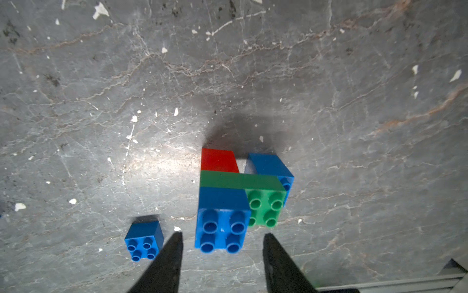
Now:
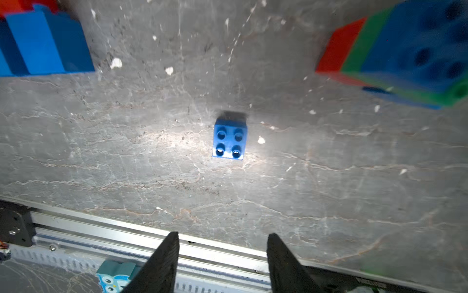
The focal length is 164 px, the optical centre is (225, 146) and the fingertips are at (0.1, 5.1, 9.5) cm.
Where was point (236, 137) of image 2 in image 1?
[144, 246]
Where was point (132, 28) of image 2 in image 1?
[23, 180]
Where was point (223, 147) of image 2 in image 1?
[139, 254]
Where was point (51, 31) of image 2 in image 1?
out of view
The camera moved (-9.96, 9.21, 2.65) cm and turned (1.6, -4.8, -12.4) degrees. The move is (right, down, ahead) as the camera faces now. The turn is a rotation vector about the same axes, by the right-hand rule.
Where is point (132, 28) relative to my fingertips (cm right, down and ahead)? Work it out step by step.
In image 1: (23, 180)
Lens distortion: small, but non-square pixels can throw off triangulation
Depth by eye ~ 14.7 cm
Right of the camera ~ -8.3 cm
Down from the camera ~ -9.9 cm
From the fingertips = (right, down, depth) - fingertips = (-8.3, -9.9, 14.7) - (0.1, 5.1, 9.5) = (-8.4, -15.0, 5.2) cm
Is that point where the fingertips would close? no
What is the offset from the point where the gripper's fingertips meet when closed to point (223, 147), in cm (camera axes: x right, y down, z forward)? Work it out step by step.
In image 1: (139, 254)
Lens distortion: small
With the camera's turn undone = (139, 254) rotated by (-1.6, 4.8, 12.4) degrees = (134, 236)
Shift in x = 134 - 223 = -89 px
Pixels from centre = 134 - 225 = -91 px
Depth = (focal length * move right - pixels from centre * move ahead) / shift = (164 * (-9.96) - (-91) * 2.65) / (-89) = (-1633.44 - (-241.15)) / (-89) = -1392.29 / (-89) = 15.6 cm
Right of the camera = (x - centre x) * depth / focal length = (223 - 225) * 15.6 / 164 = -0.2 cm
Down from the camera = (y - centre y) * depth / focal length = (147 - 146) * 15.6 / 164 = 0.1 cm
From the fingertips = (right, down, depth) - fingertips = (-0.2, 0.1, 15.6) - (0.1, 5.1, 9.5) = (-0.3, -5.0, 6.1) cm
Is that point where the fingertips would close? no
